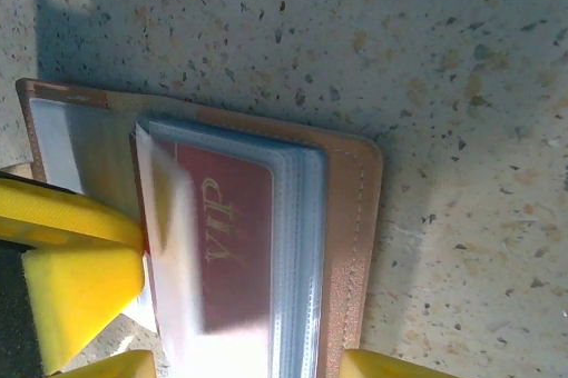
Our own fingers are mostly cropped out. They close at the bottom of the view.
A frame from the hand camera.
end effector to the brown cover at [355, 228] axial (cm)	3
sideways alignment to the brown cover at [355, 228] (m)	right 0.03
